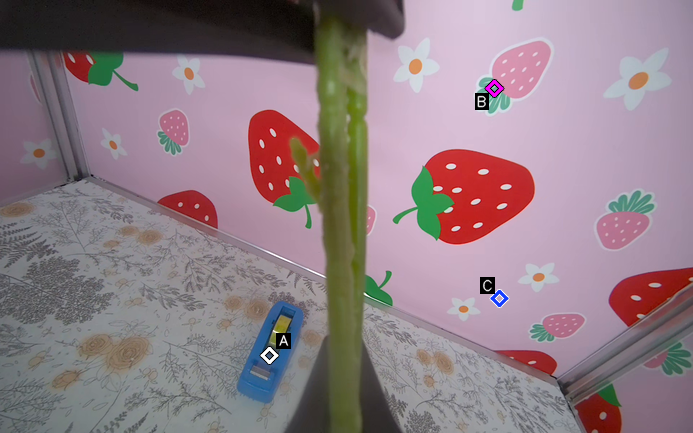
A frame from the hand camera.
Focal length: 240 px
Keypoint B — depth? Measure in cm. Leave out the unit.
34.8
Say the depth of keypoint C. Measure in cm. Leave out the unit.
48.7
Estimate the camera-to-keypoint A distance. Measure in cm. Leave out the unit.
34.8
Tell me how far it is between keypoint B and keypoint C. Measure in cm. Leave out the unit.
37.0
